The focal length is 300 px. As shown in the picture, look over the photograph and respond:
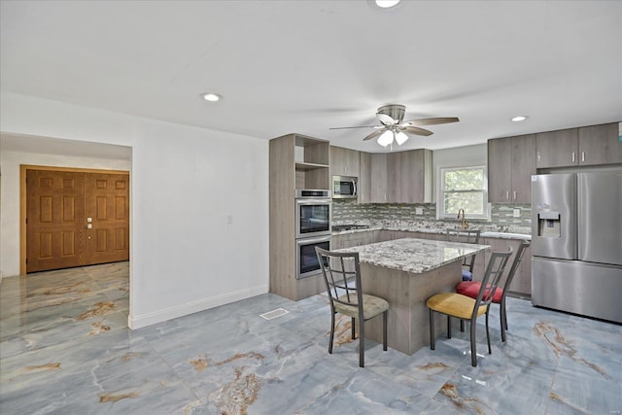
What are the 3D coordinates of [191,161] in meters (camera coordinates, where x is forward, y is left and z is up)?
(3.81, 1.51, 0.58)

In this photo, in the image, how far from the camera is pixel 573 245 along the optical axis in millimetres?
3680

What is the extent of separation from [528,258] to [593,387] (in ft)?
7.57

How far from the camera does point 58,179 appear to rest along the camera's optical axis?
6180 mm

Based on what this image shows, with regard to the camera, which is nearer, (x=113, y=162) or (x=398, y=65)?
(x=398, y=65)

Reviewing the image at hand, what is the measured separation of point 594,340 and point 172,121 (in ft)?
16.5

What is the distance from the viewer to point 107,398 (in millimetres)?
2148

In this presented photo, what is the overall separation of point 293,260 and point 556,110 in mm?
3507

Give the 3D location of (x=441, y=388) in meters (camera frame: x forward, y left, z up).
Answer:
(2.21, -0.96, -1.33)

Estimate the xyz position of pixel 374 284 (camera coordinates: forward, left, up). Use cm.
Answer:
(297, -63, -76)

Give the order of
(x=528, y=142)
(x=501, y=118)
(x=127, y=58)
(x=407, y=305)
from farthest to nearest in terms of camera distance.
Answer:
(x=528, y=142), (x=501, y=118), (x=407, y=305), (x=127, y=58)

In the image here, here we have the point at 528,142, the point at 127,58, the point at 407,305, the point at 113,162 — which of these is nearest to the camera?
the point at 127,58

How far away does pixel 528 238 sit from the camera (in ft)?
14.1

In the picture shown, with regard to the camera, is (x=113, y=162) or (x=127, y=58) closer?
(x=127, y=58)

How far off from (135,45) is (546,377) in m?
3.75

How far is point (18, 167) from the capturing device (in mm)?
5660

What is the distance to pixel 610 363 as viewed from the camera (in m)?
2.53

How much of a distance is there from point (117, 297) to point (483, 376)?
15.5 feet

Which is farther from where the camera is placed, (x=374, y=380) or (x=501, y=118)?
(x=501, y=118)

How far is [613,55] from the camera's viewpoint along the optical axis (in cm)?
197

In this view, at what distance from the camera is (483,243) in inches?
180

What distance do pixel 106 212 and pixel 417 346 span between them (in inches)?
276

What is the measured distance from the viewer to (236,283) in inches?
168
